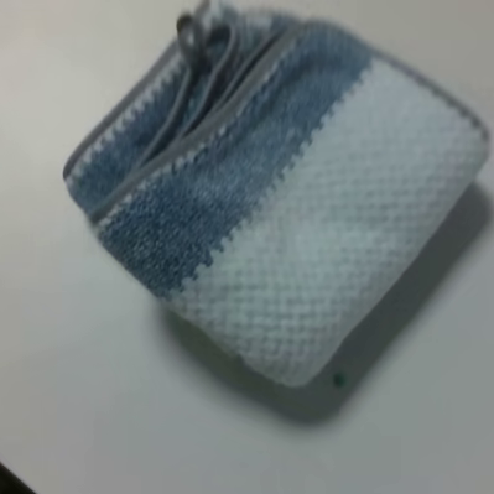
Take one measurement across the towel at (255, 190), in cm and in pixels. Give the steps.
Actual span ≈ 17.6 cm
Edges: (166, 304), (370, 45)
Apparent span = √((370 − 166)² + (304 − 45)²) = 330 px
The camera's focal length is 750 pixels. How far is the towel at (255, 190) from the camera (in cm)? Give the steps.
Depth = focal length × actual span / apparent span = 750 × 17.6 / 330 = 40.0 cm
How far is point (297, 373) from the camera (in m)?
0.381
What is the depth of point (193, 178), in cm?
36.4
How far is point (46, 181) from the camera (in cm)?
45.8
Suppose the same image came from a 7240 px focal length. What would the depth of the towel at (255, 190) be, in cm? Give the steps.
Depth = focal length × actual span / apparent span = 7240 × 17.6 / 330 = 386.1 cm
